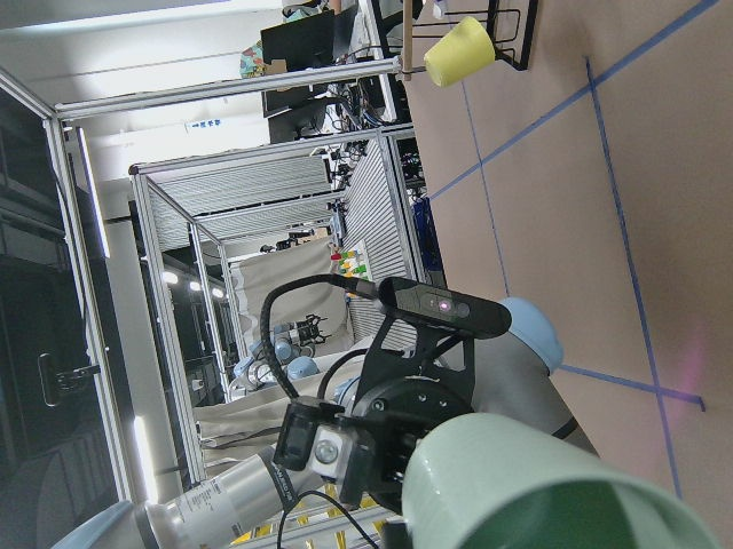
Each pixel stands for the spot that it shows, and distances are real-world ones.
what is distance between pixel (696, 229) and pixel (263, 507)
Tell me briefly.
The real-world distance between pixel (696, 229) and pixel (263, 507) is approximately 57.4cm.

Work out how far pixel (454, 106) is from the camera's viewpoint. Tell me briefly.
Pixel (454, 106) is at a depth of 115.0cm.

Where along the depth axis is pixel (696, 229), counting from the camera? Tell me briefly.
Pixel (696, 229) sits 55.9cm from the camera.

Compute the norm of the vector from pixel (454, 106) to pixel (550, 463). Tell me briefly.
From pixel (454, 106) to pixel (550, 463) it is 110.9cm.

